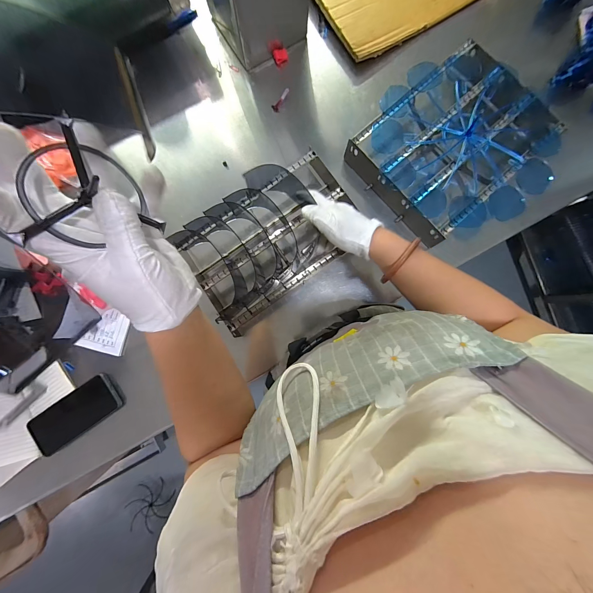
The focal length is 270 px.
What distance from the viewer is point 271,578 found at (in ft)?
0.520

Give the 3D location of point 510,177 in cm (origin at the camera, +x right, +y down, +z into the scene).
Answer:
(37.8, -21.1, 48.2)

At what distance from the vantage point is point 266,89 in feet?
1.924

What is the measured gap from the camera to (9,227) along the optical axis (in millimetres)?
166

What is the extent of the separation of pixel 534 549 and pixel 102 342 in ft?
2.073

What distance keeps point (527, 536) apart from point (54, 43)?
91.2cm

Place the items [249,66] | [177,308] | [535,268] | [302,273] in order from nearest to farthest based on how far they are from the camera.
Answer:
1. [177,308]
2. [302,273]
3. [249,66]
4. [535,268]

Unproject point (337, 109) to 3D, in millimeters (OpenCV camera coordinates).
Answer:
(86, -397, 578)

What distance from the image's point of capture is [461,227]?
0.532 metres

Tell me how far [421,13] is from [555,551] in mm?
864

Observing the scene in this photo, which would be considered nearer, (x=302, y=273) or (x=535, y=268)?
(x=302, y=273)

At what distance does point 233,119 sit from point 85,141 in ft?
1.536

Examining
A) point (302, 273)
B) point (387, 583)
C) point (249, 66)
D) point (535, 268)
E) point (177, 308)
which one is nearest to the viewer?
point (387, 583)

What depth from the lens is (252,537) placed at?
0.580 ft

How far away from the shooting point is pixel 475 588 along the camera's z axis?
142 millimetres

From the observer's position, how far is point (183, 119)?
57.9cm

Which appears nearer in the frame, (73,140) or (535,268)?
(73,140)

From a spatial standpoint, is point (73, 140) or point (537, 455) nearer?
point (537, 455)

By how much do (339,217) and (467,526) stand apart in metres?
0.327

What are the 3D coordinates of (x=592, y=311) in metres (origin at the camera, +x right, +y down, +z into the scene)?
(1.275, 0.066, 1.171)

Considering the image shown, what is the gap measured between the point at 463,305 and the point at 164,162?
59.9 cm

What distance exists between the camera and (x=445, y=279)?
0.354 metres

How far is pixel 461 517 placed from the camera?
0.540ft
